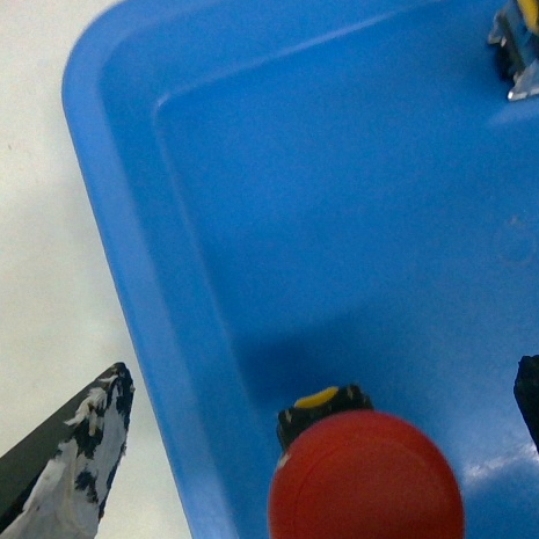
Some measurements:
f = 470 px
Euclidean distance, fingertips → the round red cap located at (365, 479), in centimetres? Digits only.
2.3
